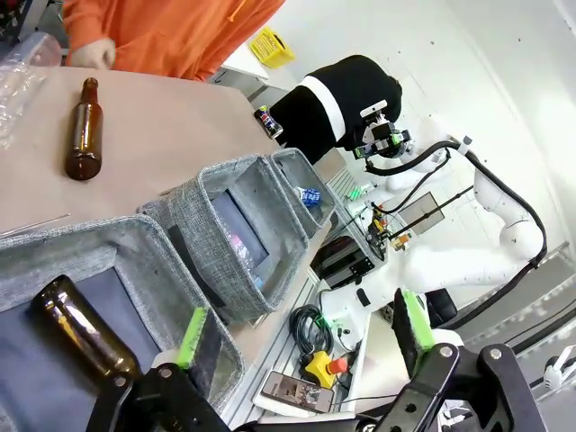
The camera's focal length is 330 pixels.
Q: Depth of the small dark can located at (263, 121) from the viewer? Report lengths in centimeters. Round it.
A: 108
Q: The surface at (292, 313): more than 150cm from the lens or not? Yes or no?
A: no
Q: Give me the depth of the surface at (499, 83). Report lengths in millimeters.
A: 2530
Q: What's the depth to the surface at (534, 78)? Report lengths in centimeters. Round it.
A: 210
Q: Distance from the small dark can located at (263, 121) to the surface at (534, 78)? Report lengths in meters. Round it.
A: 2.64
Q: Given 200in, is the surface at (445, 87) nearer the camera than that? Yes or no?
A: yes
